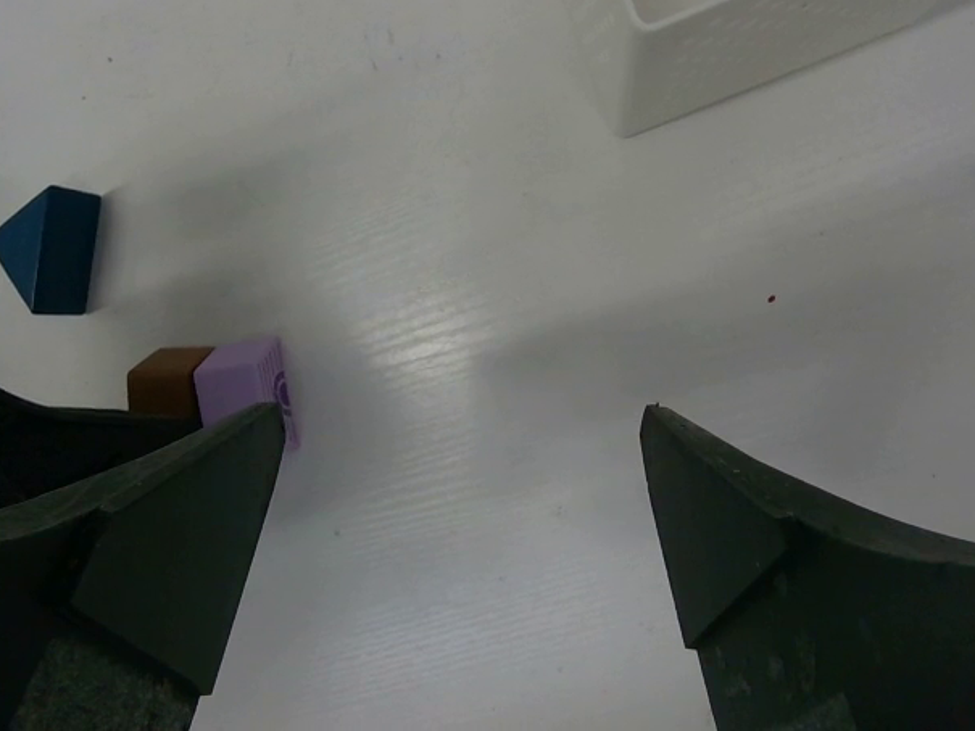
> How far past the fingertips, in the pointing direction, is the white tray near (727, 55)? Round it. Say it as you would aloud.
eleven centimetres
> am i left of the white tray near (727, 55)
yes
